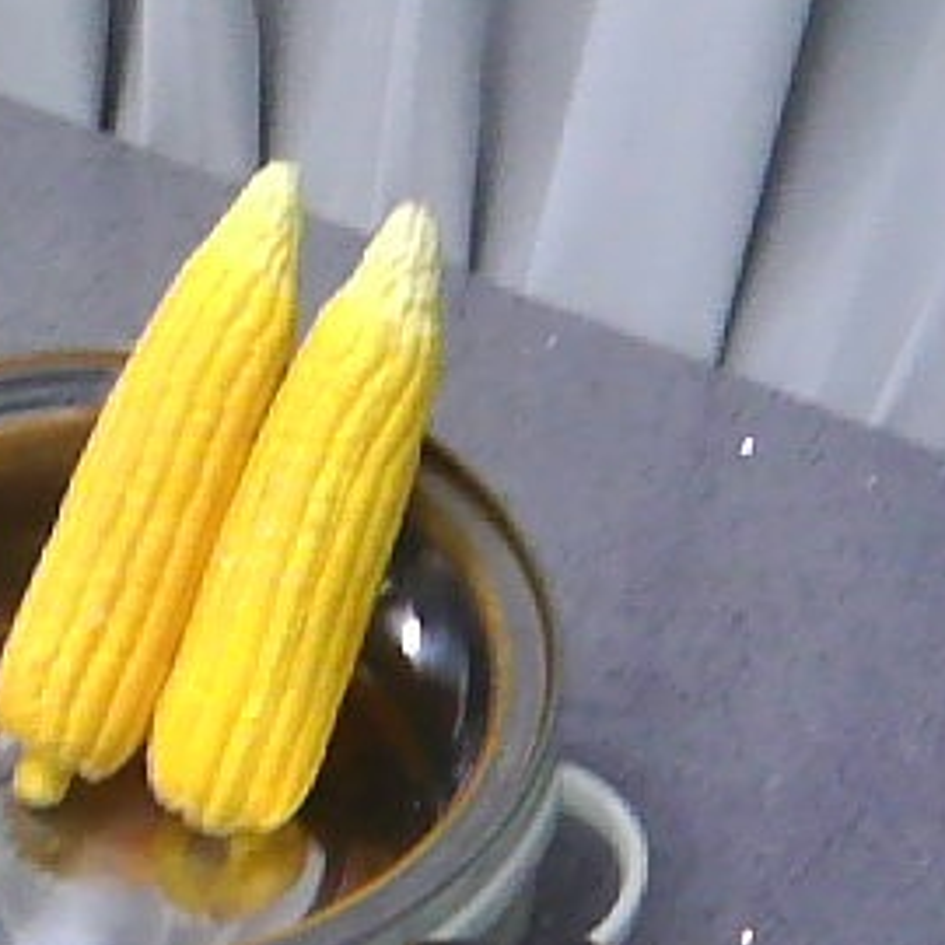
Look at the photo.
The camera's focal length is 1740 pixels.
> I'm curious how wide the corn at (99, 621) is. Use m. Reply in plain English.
The width across the corn at (99, 621) works out to 0.040 m.
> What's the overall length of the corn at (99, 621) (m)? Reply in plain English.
A ruler laid along the corn at (99, 621) would read about 0.195 m.
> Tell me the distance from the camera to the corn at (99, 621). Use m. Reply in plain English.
From the viewpoint of this photo, the corn at (99, 621) is 0.477 m away.
